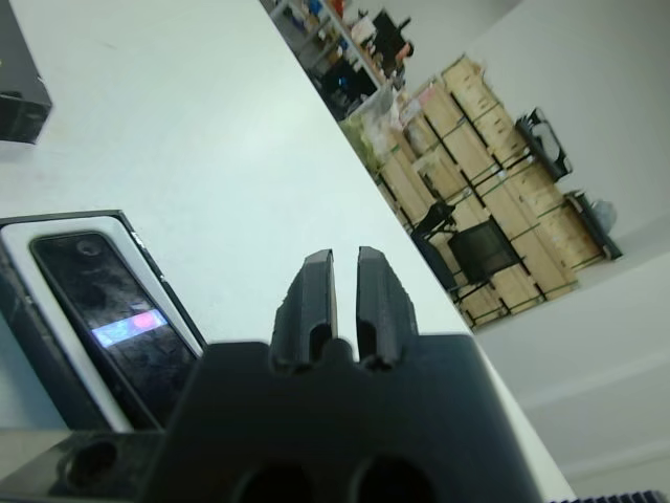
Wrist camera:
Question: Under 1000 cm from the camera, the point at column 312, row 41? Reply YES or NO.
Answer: YES

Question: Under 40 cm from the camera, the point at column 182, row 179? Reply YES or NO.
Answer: YES

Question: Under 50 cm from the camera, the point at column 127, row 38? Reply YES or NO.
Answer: YES

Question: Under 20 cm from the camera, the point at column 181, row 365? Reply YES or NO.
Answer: YES

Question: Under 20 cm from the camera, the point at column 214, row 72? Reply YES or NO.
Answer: NO

